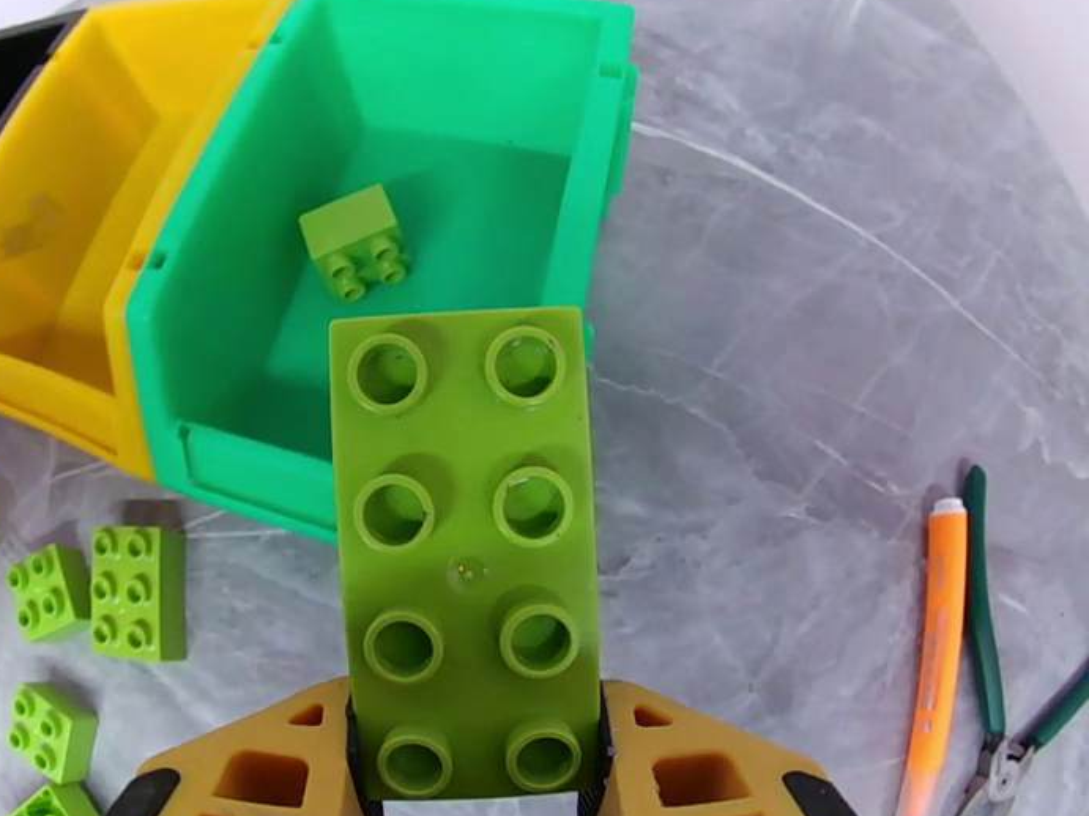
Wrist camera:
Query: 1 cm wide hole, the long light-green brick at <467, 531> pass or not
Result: nope
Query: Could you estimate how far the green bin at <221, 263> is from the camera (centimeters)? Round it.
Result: 19 cm
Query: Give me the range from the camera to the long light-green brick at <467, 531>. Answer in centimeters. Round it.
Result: 8 cm
